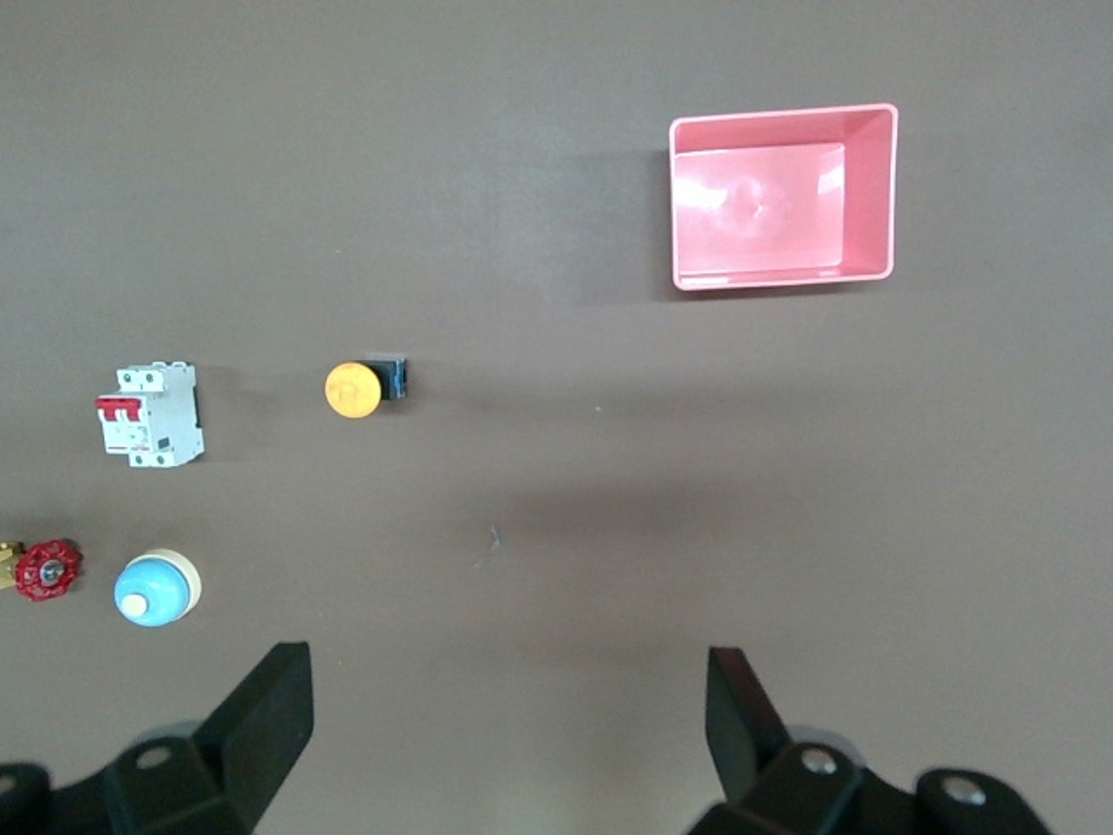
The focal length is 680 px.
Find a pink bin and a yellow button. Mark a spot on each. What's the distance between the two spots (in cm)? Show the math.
Pink bin: at (783, 192), depth ~ 50.0 cm
Yellow button: at (353, 390), depth ~ 46.7 cm
Difference across the image ~ 34.4 cm
Depth difference = 50.0 - 46.7 = 3.3 cm
Straight-line distance = sqrt(difference across the image**2 + depth difference**2) = sqrt(34.4**2 + 3.3**2) = 34.6 cm
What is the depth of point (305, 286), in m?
0.530
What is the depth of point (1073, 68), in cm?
47.5
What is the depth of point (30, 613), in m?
0.601
